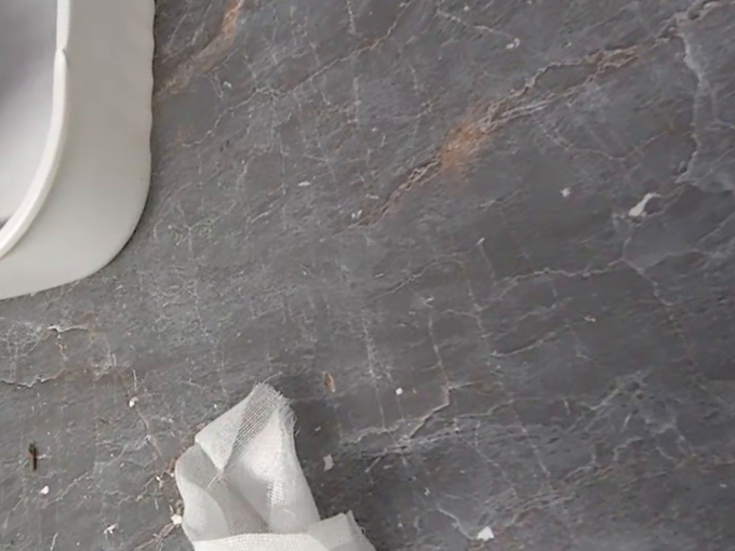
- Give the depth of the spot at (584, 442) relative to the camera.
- 21.3 cm or so.
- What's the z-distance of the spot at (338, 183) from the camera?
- Close to 26.2 cm.
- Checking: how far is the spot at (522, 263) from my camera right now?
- It's roughly 23.2 cm from the lens.
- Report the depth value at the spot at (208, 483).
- I'd say 22.6 cm.
